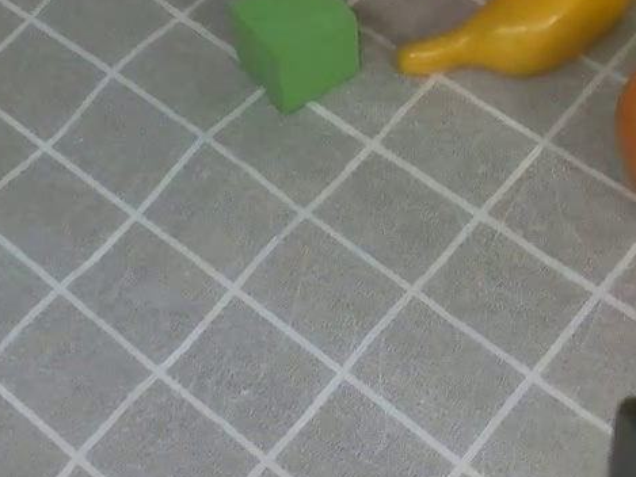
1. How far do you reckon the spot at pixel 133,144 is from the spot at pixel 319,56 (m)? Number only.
0.078
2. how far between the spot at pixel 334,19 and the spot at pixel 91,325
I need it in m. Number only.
0.141
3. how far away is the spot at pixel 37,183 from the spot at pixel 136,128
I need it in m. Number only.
0.043
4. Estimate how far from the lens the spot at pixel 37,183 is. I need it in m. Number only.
0.455
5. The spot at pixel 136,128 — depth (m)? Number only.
0.465
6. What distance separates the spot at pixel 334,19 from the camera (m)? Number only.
0.446
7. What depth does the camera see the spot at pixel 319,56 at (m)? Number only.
0.451
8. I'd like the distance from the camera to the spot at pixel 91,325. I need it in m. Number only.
0.426
